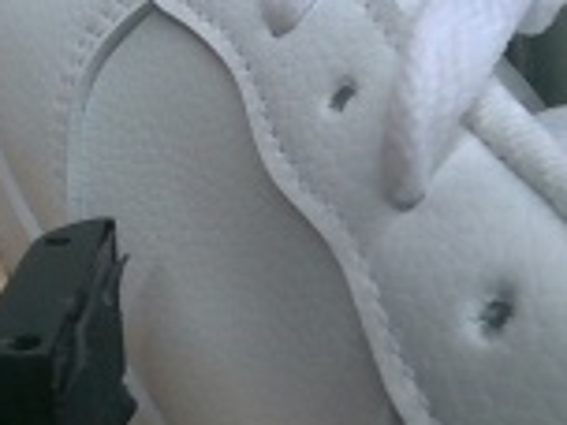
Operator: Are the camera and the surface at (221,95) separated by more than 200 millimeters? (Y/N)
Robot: N
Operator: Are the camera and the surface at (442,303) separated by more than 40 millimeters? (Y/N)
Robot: Y
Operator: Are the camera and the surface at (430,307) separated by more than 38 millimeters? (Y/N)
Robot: Y
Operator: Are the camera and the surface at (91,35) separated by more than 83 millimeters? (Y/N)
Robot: Y
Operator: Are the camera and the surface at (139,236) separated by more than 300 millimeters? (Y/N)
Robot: N
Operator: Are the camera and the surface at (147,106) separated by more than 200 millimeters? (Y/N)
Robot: N
